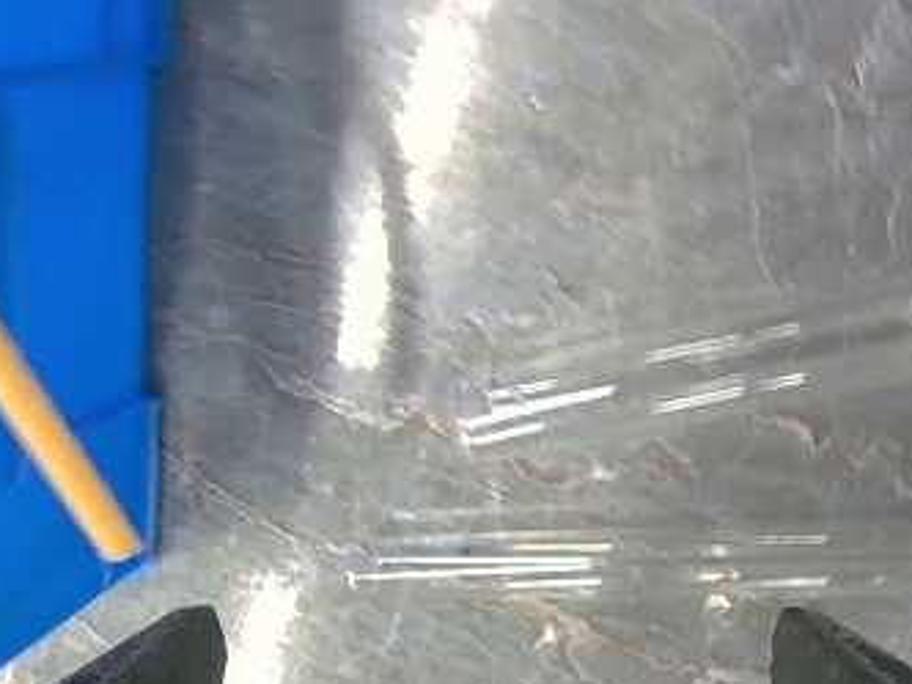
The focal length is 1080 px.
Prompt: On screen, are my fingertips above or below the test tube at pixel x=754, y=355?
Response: Below.

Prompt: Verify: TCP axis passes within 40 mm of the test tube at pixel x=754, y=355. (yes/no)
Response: No.

